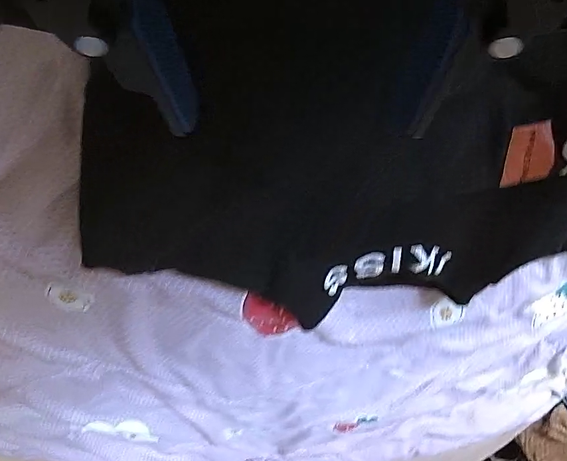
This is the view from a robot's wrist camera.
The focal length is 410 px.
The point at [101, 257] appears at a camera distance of 20.2 cm.
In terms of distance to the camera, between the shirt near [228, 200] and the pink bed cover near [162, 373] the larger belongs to the pink bed cover.
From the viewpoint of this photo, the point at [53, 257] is 21.8 cm away.
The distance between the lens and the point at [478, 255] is 27.5 cm.
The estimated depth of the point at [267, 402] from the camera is 38.5 cm.
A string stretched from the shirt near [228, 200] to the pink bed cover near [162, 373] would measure 19.7 cm.
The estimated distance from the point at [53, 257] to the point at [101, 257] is 4.5 cm.
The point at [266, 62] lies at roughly 15.9 cm from the camera.
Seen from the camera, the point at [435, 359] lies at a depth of 39.1 cm.
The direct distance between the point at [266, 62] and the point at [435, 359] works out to 35.1 cm.
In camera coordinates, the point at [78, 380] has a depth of 30.6 cm.
